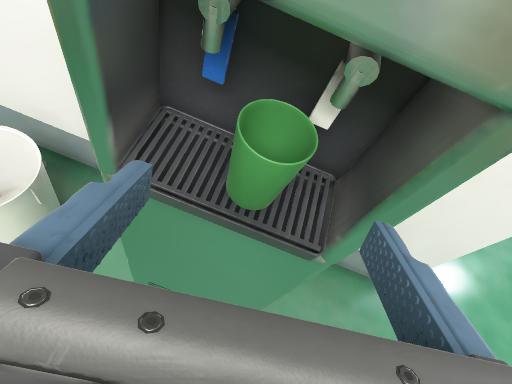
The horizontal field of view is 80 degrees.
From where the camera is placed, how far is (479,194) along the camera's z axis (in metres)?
0.65

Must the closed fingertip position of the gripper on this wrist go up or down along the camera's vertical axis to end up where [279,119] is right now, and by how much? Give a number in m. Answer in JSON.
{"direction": "up", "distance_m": 0.080}

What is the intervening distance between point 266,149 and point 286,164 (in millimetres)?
90

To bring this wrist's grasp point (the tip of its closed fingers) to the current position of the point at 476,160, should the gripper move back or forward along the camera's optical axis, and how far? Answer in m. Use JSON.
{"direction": "forward", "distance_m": 0.041}

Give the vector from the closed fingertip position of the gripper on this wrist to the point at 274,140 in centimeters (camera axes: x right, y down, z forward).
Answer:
(1.7, -6.3, 16.8)

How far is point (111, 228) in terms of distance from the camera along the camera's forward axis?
10.8 centimetres

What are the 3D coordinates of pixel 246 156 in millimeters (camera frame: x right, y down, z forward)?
(-8, -30, 256)

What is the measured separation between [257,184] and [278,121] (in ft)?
0.23

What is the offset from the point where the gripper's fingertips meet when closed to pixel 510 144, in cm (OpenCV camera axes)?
(14.6, -3.7, 2.6)

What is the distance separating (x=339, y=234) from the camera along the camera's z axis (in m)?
0.33

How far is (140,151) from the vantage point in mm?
359

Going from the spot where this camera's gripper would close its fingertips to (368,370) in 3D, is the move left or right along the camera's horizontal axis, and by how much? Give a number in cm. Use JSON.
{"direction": "right", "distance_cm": 1.9}

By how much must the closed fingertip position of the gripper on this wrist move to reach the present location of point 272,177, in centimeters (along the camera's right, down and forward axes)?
(1.1, -2.2, 11.3)

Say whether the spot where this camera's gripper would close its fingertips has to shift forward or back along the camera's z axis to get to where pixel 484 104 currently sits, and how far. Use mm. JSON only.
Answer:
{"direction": "forward", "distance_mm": 32}

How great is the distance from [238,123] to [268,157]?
9.2 cm

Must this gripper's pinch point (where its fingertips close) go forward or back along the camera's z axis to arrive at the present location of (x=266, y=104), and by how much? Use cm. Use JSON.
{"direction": "forward", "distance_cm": 13.1}

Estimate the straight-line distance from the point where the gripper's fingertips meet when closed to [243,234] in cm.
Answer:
19.0

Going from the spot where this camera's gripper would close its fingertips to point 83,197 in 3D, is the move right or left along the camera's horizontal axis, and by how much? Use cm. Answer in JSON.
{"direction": "left", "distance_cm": 6.2}

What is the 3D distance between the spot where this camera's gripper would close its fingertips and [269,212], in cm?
21.3

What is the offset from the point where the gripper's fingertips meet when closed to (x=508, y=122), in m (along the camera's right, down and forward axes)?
(0.137, -0.048, 0.017)
